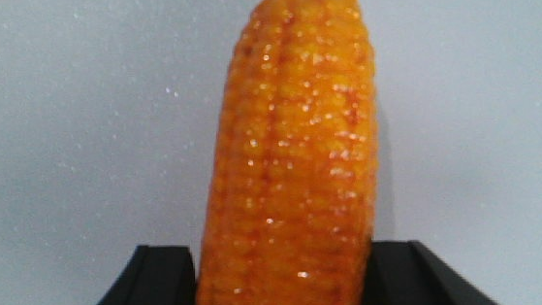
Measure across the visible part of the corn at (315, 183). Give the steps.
Physical span ≈ 3.6 cm
Opposite edges: (213, 169), (376, 192)
Apparent span = sqrt((376 - 213)^2 + (192 - 169)^2) = 165 px
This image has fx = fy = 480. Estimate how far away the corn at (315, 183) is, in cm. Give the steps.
Depth = focal length * physical span / apparent span = 480 * 3.6 / 165 = 10.5 cm
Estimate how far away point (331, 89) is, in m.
0.10
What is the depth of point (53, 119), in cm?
15.0
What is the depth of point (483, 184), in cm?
14.9
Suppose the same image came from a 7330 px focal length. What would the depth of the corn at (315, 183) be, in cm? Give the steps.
Depth = focal length * physical span / apparent span = 7330 * 3.6 / 165 = 159.9 cm
